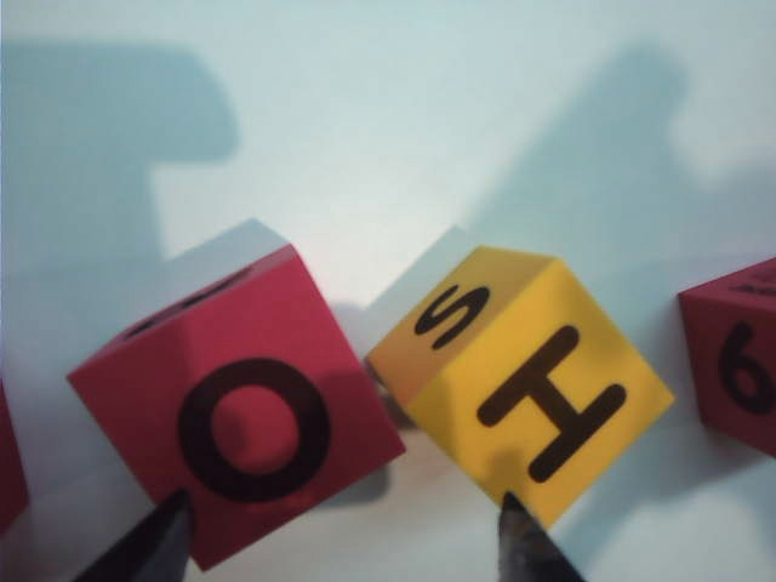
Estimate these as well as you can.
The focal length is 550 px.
How far are the gripper fingertips from the red block at pixel [235, 399]? Reply in plain English.
It's 3.5 centimetres.
